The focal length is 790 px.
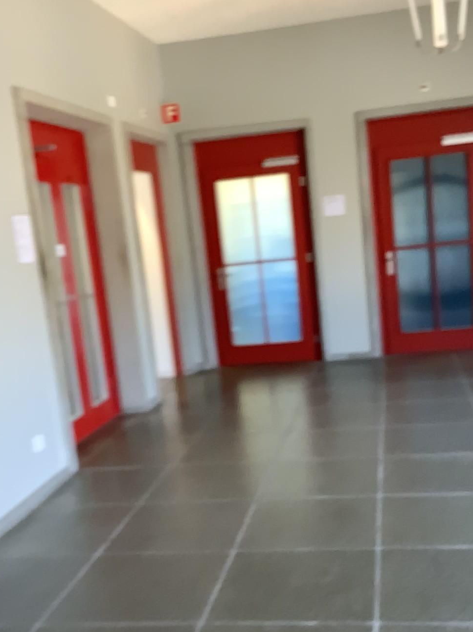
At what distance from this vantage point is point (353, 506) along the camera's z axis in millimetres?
4093

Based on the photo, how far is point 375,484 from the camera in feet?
14.4

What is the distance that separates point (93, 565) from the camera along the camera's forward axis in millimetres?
3689

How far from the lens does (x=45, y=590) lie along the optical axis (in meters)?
3.47

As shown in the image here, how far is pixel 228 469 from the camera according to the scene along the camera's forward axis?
4.94 metres

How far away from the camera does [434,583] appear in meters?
3.16

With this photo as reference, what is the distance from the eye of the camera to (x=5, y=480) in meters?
4.41

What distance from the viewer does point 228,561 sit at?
3.58 meters

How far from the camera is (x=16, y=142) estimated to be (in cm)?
501
